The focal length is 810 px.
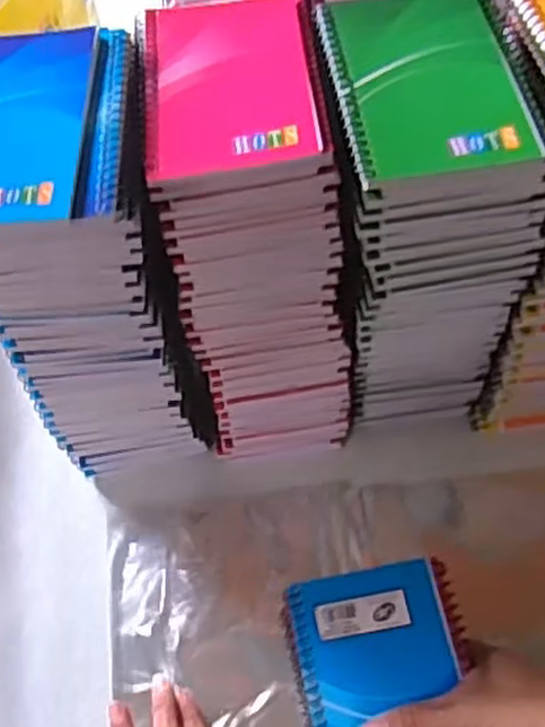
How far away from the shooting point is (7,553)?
21.27 inches

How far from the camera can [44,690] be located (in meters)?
0.490

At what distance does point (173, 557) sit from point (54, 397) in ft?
0.450

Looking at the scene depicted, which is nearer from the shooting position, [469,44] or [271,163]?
[271,163]

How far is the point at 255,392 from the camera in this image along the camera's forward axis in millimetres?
526

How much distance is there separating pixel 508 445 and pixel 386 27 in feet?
1.000

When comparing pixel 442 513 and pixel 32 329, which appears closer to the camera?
pixel 32 329

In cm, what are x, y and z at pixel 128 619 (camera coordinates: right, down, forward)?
(-9.5, 16.8, 51.7)

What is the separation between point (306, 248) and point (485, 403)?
0.209m

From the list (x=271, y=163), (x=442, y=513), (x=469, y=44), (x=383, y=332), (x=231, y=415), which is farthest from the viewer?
(x=442, y=513)

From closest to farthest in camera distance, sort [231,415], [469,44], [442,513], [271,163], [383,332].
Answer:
[271,163] < [469,44] < [383,332] < [231,415] < [442,513]

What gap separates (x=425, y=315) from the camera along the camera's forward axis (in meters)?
0.480

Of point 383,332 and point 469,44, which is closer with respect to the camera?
point 469,44

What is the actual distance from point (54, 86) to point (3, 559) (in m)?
0.311

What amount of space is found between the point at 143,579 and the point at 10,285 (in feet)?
0.737

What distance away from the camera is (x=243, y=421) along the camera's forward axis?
554 mm

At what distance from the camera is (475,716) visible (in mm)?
403

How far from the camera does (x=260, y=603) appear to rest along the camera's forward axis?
1.709 ft

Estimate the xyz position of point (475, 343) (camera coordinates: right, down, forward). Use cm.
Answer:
(12.5, -1.1, 52.0)

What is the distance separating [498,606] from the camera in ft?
1.863

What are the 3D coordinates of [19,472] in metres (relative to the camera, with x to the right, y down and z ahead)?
(-0.184, 0.080, 0.576)

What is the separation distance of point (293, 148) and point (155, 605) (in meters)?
0.306

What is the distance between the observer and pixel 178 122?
1.304 feet
